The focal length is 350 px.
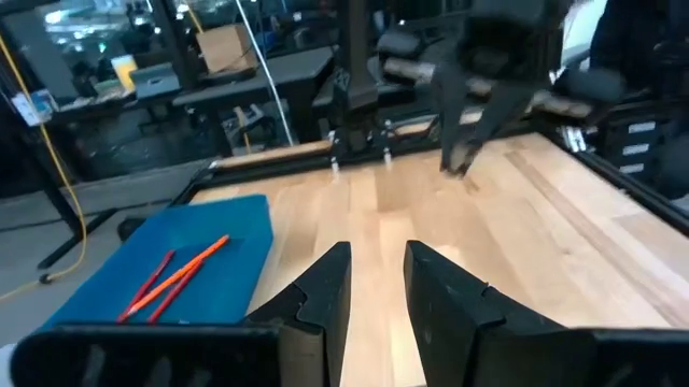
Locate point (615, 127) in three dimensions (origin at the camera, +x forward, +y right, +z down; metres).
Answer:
(0.654, 0.507, -0.132)

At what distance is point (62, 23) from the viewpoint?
9.742 feet

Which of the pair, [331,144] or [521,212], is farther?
[331,144]

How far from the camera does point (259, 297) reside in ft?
1.376

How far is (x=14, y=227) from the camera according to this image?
3.018m

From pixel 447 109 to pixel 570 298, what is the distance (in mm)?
221

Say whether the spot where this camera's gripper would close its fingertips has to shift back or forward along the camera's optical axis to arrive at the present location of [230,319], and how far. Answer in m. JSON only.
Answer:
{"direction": "forward", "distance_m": 0.246}

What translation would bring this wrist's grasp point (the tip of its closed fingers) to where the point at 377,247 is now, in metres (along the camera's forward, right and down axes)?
(0.351, 0.029, 0.048)

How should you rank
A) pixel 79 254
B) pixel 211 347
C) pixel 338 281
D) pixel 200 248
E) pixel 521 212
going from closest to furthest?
pixel 211 347 → pixel 338 281 → pixel 521 212 → pixel 200 248 → pixel 79 254

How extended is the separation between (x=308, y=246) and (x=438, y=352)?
42.5 centimetres

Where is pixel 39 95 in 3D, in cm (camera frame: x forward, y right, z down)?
(176.5, -157.8, -52.2)

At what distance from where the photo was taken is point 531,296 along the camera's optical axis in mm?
344

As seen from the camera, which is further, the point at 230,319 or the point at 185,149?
the point at 185,149

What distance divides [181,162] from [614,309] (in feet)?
12.287

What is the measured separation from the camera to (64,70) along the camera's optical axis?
10.123 feet

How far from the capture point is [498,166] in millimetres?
590

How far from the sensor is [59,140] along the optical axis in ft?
10.723

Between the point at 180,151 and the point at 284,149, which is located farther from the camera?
the point at 180,151

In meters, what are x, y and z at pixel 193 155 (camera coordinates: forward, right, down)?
(3.508, -1.560, -0.422)

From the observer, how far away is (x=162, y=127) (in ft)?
11.865

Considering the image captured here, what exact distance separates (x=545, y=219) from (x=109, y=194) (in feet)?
12.179

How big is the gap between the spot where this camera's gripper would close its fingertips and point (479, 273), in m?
0.313

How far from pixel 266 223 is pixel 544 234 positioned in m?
0.362

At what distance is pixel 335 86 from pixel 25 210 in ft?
13.346

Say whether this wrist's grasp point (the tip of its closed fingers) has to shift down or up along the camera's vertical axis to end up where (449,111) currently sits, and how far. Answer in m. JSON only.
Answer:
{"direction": "up", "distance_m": 0.089}

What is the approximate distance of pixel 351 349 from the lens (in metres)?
0.330

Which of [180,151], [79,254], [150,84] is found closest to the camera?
[150,84]
